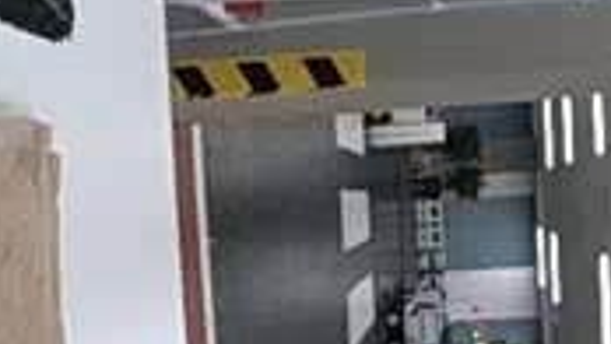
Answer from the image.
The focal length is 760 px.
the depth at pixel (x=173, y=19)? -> From where the picture was taken, pixel (x=173, y=19) is about 2.19 m away.
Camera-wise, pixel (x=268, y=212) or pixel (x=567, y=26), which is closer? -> Of pixel (x=268, y=212) and pixel (x=567, y=26), the shallower in depth is pixel (x=567, y=26).
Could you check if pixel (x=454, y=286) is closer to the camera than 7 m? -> no
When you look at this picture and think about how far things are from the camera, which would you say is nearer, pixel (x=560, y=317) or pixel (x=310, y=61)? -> Between pixel (x=560, y=317) and pixel (x=310, y=61), the one that comes first in depth is pixel (x=310, y=61).
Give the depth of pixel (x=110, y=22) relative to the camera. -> Pixel (x=110, y=22) sits 0.55 m from the camera.
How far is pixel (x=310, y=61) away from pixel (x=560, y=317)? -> Pixel (x=560, y=317) lies at a distance from pixel (x=310, y=61) of about 7.79 m.
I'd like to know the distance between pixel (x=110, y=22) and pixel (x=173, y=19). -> The straight-line distance between pixel (x=110, y=22) and pixel (x=173, y=19) is 1.69 m.
